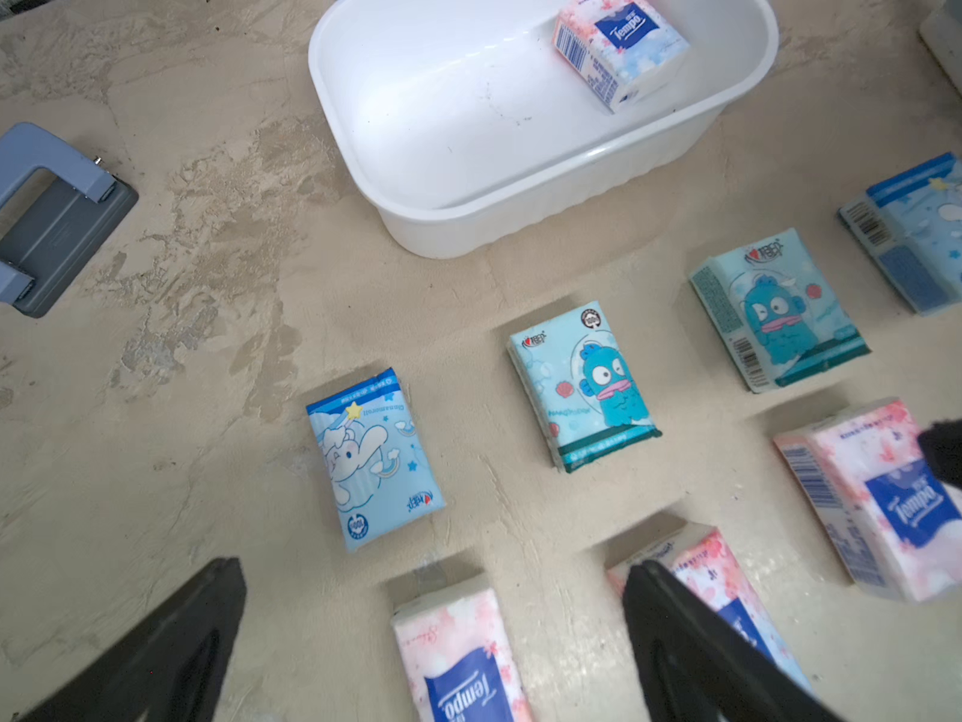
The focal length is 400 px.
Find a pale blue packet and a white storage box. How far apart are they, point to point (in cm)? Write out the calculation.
Pale blue packet: pixel (385, 490), depth ≈ 19.7 cm
White storage box: pixel (477, 139), depth ≈ 27.7 cm
Gap in the image plane ≈ 20.5 cm
Depth gap = 27.7 − 19.7 = 8.0 cm
Distance = √(gap in the image plane² + depth gap²) = √(20.5² + 8.0²) = 22.0 cm
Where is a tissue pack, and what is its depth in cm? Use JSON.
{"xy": [790, 334], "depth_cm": 20.5}
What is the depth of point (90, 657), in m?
0.212
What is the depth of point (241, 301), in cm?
26.1
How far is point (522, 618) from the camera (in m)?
0.204
